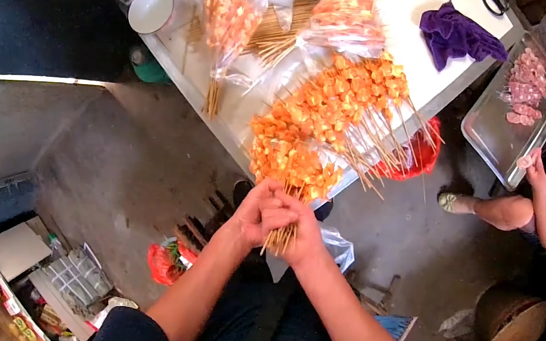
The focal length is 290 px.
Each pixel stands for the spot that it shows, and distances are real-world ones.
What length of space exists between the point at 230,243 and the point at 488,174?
117.6 centimetres

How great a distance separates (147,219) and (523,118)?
5.039ft

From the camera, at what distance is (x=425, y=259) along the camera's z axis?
3.680 ft

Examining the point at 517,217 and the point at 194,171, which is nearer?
the point at 517,217

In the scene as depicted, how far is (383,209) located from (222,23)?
946 mm

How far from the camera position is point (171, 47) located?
24.25 inches

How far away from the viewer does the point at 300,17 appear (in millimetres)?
577

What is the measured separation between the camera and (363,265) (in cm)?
117.4

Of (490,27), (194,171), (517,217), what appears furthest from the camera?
(194,171)

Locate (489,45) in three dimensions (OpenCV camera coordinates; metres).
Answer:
(0.536, -0.308, 0.521)

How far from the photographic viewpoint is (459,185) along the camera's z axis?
1.07 meters

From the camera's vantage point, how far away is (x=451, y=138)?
3.421 feet

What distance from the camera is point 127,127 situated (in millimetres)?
1168

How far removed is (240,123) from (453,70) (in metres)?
0.52

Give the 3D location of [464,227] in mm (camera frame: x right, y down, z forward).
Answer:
(840, 264, 1068)

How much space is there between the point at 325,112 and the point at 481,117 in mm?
543

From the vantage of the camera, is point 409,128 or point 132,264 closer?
point 409,128

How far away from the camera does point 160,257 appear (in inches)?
39.34

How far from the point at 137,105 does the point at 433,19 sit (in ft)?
3.77

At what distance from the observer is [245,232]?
441mm

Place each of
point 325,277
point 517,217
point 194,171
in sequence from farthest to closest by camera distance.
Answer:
point 194,171 → point 517,217 → point 325,277

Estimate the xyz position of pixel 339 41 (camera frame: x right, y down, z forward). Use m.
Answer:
(0.133, -0.263, 0.538)

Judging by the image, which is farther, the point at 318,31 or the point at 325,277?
the point at 318,31
